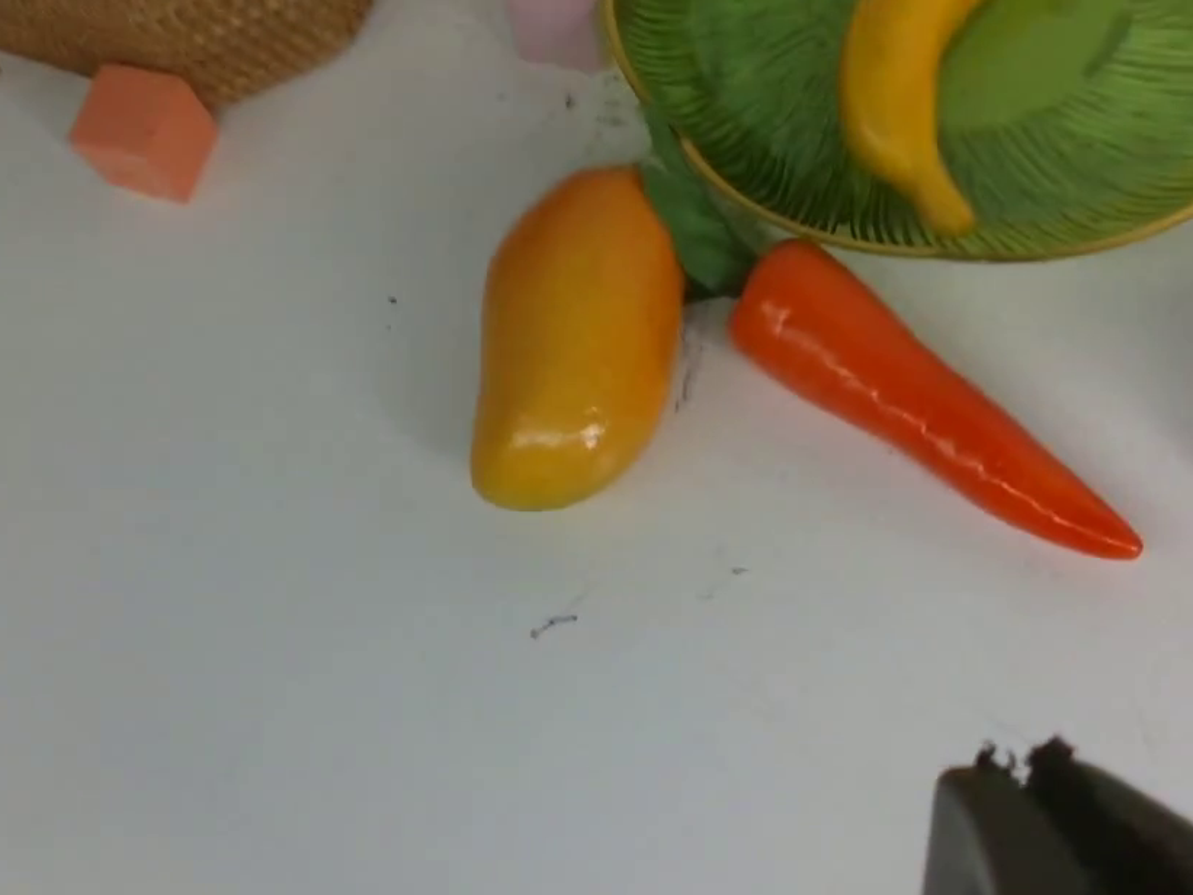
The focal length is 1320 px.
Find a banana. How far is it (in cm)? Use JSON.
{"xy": [888, 103], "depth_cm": 40.4}
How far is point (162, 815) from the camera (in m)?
0.453
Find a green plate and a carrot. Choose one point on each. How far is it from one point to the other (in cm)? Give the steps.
Green plate: at (1121, 103), depth ≈ 44.0 cm
Carrot: at (817, 331), depth ≈ 40.9 cm
Gap across the image ≈ 13.5 cm
Depth gap = 44.0 − 40.9 = 3.1 cm
Distance = √(gap across the image² + depth gap²) = √(13.5² + 3.1²) = 13.9 cm
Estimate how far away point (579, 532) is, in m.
0.446
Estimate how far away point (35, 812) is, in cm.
46.4
